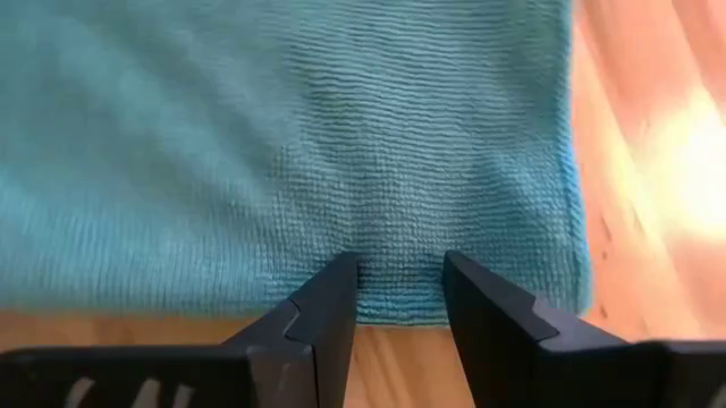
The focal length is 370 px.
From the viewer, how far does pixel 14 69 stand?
0.328 feet

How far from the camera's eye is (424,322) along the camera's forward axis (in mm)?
105

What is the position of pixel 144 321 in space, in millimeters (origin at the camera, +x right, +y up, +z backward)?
(-59, -31, -98)

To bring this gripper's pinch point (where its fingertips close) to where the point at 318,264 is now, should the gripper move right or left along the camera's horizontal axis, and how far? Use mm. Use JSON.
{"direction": "left", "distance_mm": 24}

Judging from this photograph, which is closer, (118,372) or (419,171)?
(118,372)

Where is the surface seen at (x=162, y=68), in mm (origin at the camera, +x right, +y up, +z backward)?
(-59, 40, -106)

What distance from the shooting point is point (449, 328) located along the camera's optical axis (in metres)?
0.108

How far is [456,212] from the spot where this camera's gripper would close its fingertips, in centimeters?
2.4

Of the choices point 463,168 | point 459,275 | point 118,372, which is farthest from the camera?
point 463,168

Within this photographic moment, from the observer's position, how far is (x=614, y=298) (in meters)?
0.115

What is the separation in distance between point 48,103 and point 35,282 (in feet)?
0.160

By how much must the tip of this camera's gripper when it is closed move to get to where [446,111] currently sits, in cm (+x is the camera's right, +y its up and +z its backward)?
(1.5, 4.8, -0.6)

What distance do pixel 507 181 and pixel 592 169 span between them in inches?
1.26

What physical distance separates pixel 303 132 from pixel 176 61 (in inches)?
1.66

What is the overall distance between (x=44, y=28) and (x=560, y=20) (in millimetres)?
154

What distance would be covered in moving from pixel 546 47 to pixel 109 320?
5.97 inches

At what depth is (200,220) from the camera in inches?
4.05

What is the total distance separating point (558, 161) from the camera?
0.367ft

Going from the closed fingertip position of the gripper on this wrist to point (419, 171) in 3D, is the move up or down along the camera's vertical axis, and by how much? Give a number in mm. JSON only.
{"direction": "up", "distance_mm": 29}

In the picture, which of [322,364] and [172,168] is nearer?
[322,364]

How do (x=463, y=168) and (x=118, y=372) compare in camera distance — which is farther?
(x=463, y=168)

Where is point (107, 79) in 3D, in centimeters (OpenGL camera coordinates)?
(-7.3, 3.6, -10.4)

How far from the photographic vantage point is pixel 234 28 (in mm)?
109

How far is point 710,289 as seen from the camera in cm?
12.0

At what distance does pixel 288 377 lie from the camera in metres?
0.043

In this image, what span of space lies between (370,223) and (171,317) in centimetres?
6.0

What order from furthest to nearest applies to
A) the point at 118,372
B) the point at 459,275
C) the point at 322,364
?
the point at 459,275 > the point at 322,364 > the point at 118,372
